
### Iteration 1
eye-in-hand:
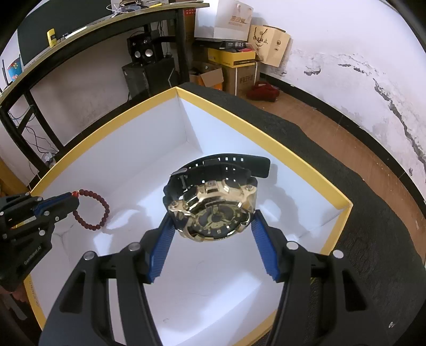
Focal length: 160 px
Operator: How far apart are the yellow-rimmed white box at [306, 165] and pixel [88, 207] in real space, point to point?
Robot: 29.3 cm

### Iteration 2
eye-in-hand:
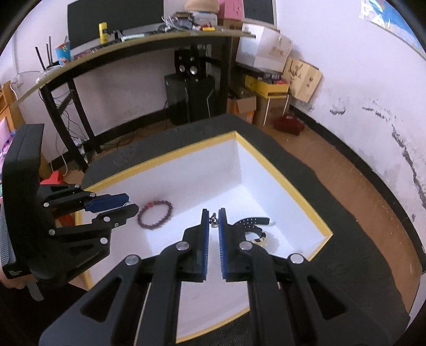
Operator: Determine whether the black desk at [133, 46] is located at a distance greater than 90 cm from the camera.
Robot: no
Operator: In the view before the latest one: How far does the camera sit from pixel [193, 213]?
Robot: 9.2 cm

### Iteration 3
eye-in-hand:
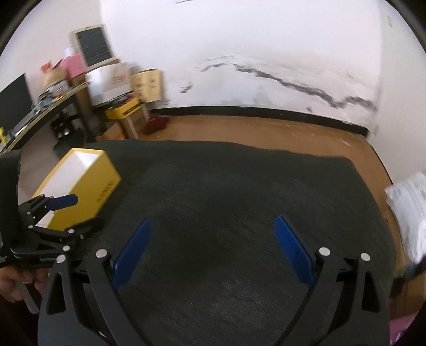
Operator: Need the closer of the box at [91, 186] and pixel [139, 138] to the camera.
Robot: the box at [91, 186]
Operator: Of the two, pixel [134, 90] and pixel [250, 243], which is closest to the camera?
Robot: pixel [250, 243]
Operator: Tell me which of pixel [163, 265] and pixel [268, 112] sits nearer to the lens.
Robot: pixel [163, 265]
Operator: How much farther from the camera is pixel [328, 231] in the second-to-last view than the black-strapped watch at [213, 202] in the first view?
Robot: 7.4 cm
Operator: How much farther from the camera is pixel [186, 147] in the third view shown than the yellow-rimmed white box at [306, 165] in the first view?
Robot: 37.5 cm
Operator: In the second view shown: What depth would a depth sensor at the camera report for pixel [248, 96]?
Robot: 105.3 cm
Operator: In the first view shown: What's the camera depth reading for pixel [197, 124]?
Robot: 21.6 cm
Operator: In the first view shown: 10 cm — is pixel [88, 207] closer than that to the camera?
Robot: no
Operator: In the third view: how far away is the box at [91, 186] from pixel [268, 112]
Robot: 150.2 cm
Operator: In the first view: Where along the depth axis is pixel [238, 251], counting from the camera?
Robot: 17.7 cm
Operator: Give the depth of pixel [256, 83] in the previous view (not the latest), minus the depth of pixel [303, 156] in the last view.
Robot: 64.5 cm
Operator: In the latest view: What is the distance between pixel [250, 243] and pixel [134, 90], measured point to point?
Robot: 179.4 cm
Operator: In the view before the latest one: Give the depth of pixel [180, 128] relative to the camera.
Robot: 48.6 cm
